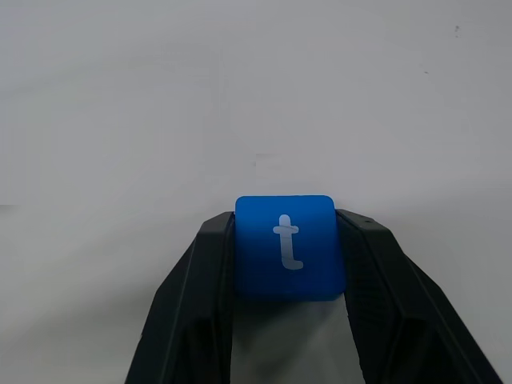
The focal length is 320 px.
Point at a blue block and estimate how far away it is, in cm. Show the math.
Location: (289, 259)
Opposite edges: (288, 196), (290, 300)
Size in pixels = √((290 - 288)² + (300 - 196)²) = 104 px
True size ≈ 2.9 cm
Distance from the camera = focal length × true size / size in pixels = 320 × 2.9 / 104 = 8.9 cm
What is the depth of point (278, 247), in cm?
8.7
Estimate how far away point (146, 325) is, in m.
0.06
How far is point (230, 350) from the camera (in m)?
0.07
